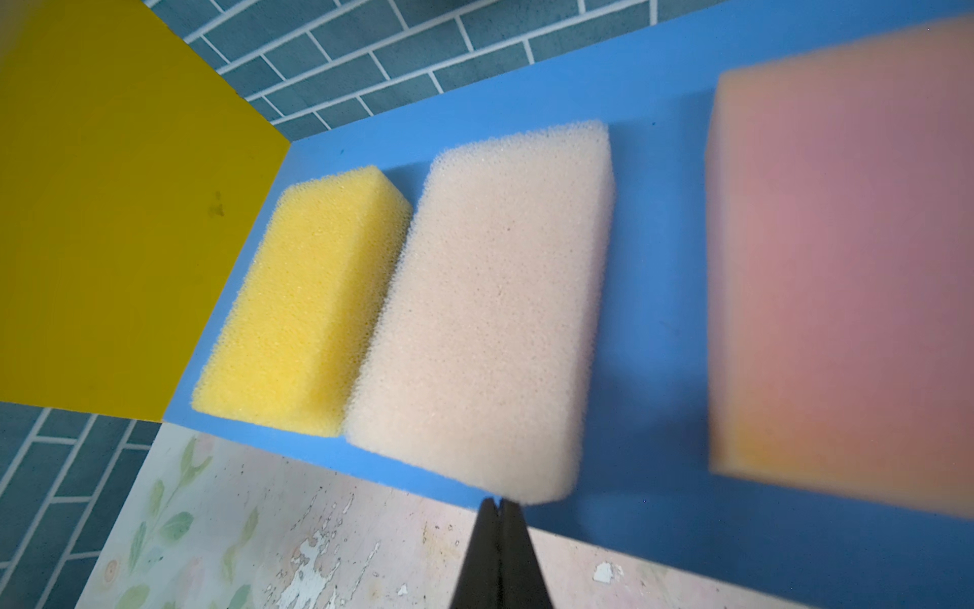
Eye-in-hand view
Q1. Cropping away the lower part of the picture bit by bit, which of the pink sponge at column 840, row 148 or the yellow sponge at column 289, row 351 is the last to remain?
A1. the pink sponge

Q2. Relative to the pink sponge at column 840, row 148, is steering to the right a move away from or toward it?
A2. toward

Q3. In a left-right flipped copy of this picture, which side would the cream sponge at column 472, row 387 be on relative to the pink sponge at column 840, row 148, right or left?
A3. right

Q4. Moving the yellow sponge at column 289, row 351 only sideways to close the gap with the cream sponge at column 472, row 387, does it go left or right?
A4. right

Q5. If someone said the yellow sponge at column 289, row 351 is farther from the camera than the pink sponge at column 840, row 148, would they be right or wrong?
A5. right

